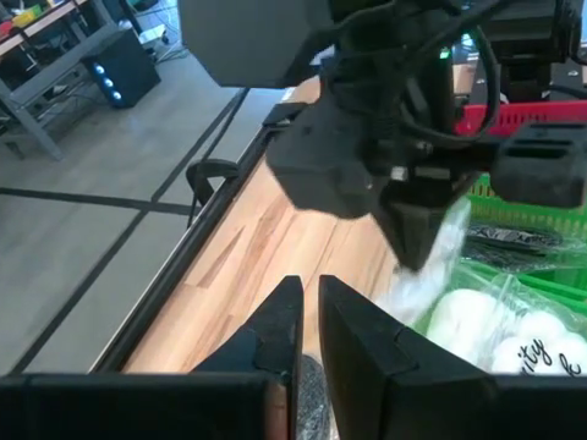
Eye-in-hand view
What's farther from the viewpoint: pixel x=142, y=86 or pixel x=248, y=348? Return JSON. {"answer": "pixel x=142, y=86"}
distance camera pixel x=435, y=399
[inches] Return JSON. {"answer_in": 1.8}
Estimate the camera's range to pixel x=17, y=355. [inches] Return JSON. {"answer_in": 68.2}
Pixel x=36, y=150 and pixel x=434, y=229: which is further from the camera? Return JSON. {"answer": "pixel x=36, y=150"}
How far away from the viewer does pixel x=563, y=153 sit? [inches] Return JSON. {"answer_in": 6.3}
Compute the norm of the vector from pixel x=563, y=153 to pixel x=17, y=355. [inches] Return JSON. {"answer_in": 85.8}
